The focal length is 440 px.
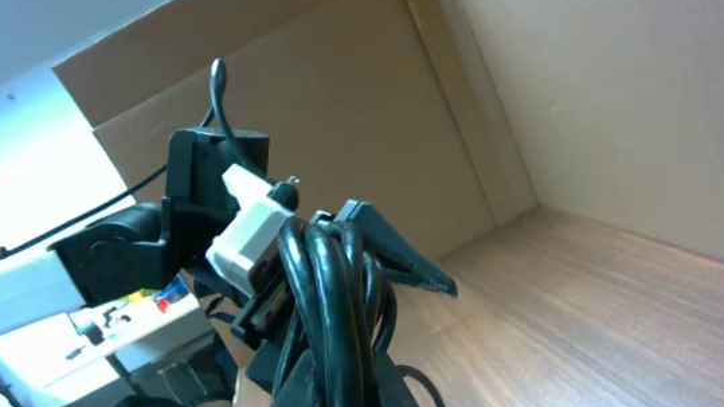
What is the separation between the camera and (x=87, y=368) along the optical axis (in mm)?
2311

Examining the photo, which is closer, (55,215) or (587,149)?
(587,149)

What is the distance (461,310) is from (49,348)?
234.7 cm

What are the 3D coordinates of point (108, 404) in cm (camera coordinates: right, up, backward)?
(-142.2, -112.8, -235.7)

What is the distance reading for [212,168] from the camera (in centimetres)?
30.6

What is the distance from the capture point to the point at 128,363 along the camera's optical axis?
223.4cm

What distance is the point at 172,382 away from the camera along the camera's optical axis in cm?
228.0

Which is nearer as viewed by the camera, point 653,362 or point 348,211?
point 348,211

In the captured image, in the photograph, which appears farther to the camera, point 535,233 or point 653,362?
point 535,233

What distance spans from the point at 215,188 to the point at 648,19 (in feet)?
1.774

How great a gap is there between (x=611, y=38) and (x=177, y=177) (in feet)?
1.911

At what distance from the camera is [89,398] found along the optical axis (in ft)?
7.681

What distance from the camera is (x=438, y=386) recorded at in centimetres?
63.8

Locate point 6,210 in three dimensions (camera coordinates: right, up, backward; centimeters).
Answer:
(-183.7, -3.4, -217.3)

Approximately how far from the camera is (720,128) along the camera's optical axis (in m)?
0.513

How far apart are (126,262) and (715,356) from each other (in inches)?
23.80

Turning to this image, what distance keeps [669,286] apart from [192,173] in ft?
2.099

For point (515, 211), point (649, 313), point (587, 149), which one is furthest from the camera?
point (515, 211)

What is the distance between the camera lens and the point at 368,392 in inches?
2.91

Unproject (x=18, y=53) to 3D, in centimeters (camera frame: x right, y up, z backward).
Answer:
(-166.5, 72.9, -205.4)

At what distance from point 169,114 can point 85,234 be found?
2.122 ft

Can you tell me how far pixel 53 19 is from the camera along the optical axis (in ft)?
6.714

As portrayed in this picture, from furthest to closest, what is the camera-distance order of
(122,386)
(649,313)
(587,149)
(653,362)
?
(122,386) → (587,149) → (649,313) → (653,362)
